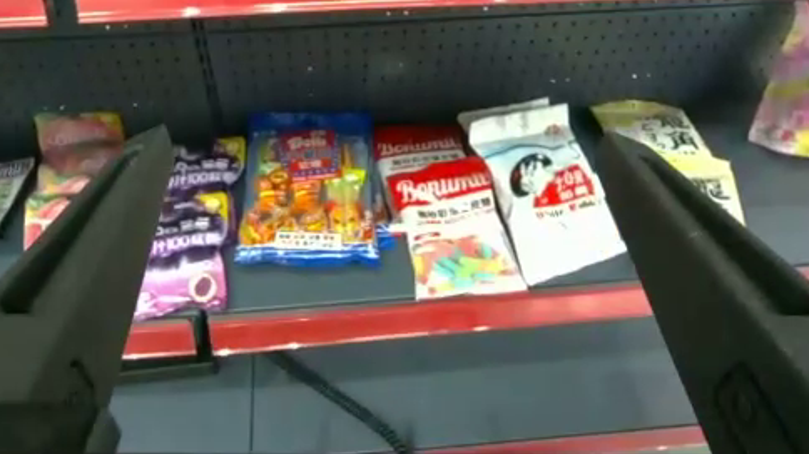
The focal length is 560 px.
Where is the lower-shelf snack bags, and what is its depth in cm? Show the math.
Position in the image: (313, 189)
Edge pixels: (246, 188), (373, 188)
Span in pixels = 373 - 246 = 127 px
True span ~ 15.5 cm
Distance = focal length * true span / span in pixels = 560 * 15.5 / 127 = 68.3 cm
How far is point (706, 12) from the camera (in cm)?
72.6
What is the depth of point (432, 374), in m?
0.953
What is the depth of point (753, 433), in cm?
8.2
